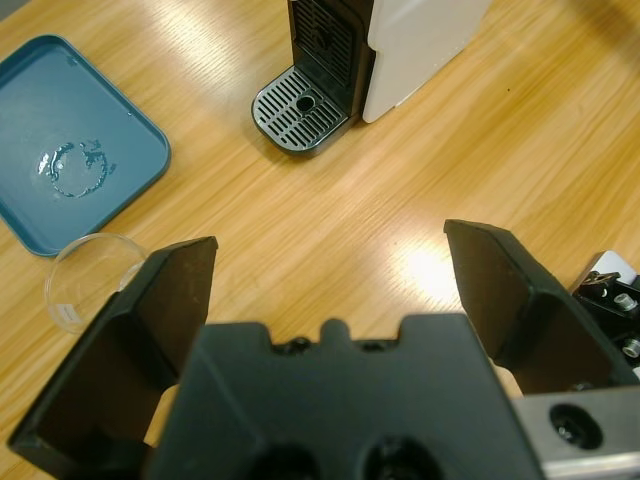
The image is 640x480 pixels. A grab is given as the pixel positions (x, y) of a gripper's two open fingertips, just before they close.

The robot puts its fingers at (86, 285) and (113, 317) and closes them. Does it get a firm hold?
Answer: No

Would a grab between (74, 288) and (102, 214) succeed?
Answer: Yes

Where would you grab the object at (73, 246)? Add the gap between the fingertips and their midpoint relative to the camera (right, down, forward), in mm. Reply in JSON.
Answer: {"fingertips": [[86, 228], [104, 260]], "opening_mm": 38, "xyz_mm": [-219, -14, 280]}

